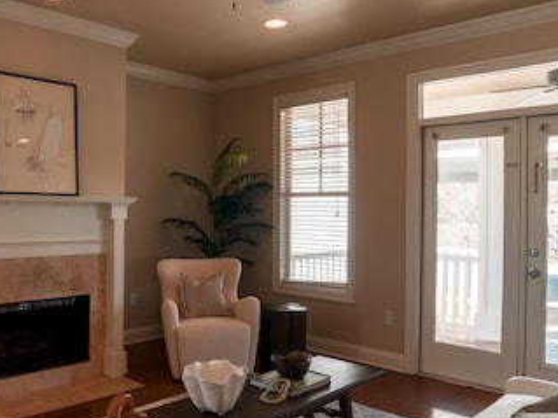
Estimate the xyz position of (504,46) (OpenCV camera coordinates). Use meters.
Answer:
(1.64, -1.20, 4.20)

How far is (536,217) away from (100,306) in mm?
3330

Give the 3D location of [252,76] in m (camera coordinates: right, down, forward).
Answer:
(-0.29, -1.39, 5.69)

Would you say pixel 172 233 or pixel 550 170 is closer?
pixel 550 170

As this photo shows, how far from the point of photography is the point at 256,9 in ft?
12.8

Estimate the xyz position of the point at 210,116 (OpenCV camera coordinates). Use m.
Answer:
(-0.79, -1.05, 6.11)

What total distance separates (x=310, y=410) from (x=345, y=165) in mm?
2993

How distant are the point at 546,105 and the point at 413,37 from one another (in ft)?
3.82

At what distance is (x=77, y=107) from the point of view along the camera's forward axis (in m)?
4.05

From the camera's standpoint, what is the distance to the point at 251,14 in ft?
13.2

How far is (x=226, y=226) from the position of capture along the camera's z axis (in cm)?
577

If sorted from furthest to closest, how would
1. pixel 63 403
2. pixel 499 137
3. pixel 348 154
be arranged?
pixel 348 154 > pixel 499 137 > pixel 63 403

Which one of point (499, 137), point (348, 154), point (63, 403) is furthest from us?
point (348, 154)

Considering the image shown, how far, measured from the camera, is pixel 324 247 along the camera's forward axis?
5.23 metres

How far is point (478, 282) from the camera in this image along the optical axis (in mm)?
4362

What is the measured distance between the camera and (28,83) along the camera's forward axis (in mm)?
3751

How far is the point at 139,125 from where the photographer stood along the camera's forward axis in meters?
5.40

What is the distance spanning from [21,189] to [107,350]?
4.68ft

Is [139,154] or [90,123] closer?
[90,123]

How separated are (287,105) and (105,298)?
2586mm

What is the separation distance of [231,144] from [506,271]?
2.79m

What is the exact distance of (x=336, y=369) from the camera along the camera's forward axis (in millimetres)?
2941

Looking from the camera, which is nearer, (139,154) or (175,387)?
(175,387)
